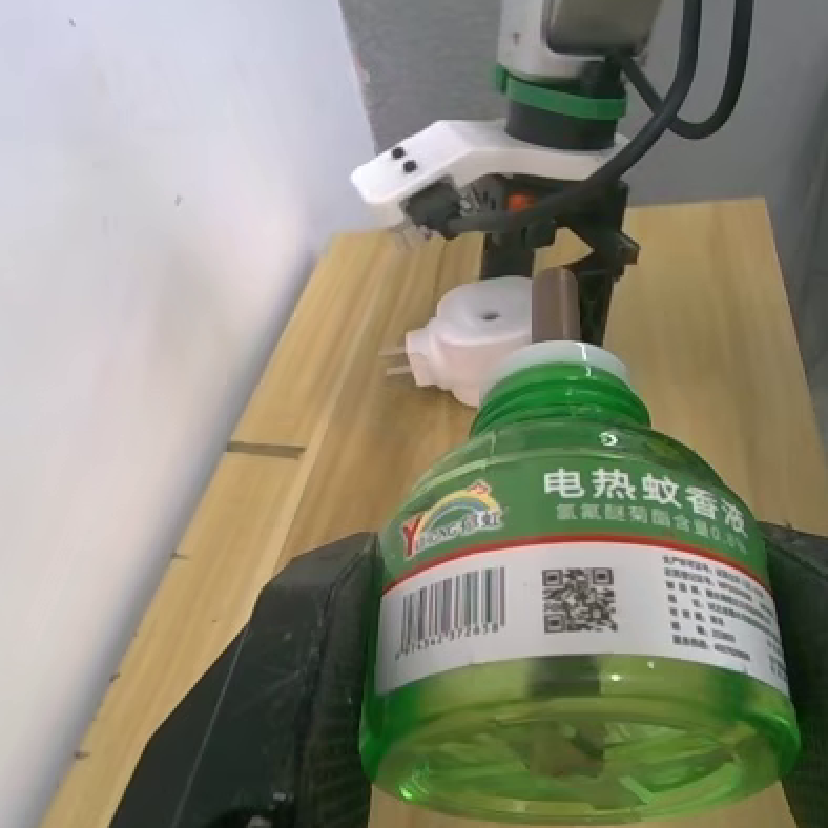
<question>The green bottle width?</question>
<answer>Approx. 37 millimeters</answer>
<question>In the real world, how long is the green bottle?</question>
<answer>Approx. 56 millimeters</answer>
